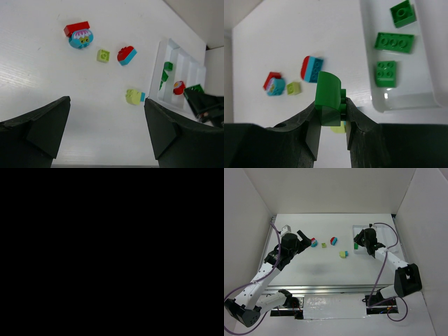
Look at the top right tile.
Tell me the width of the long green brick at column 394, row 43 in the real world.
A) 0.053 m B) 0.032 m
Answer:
B
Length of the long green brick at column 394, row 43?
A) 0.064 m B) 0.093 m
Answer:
A
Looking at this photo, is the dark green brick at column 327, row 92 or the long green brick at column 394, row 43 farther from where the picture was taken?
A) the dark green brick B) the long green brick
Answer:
B
